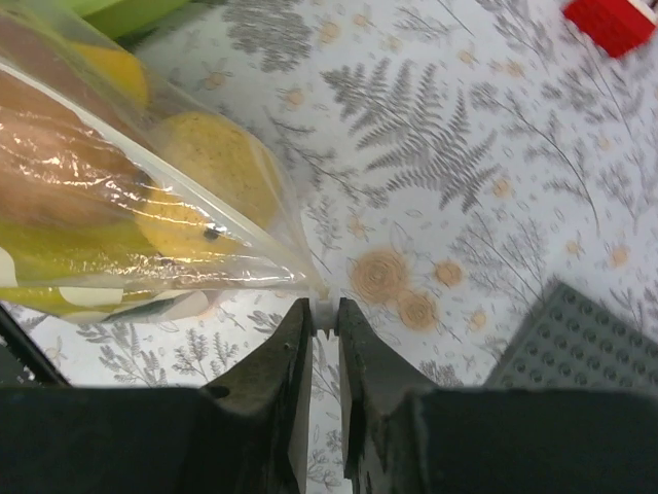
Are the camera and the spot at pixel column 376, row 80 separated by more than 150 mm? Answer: yes
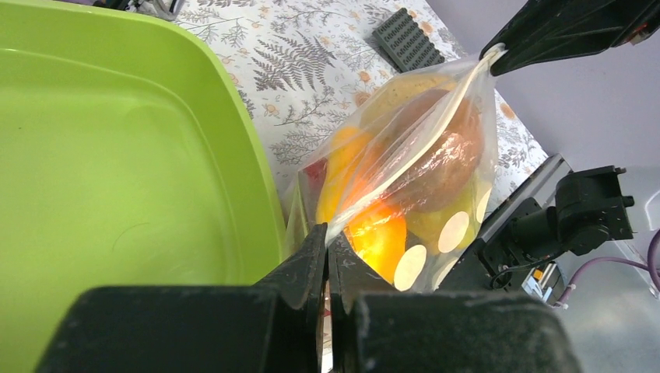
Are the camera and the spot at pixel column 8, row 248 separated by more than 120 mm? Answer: yes
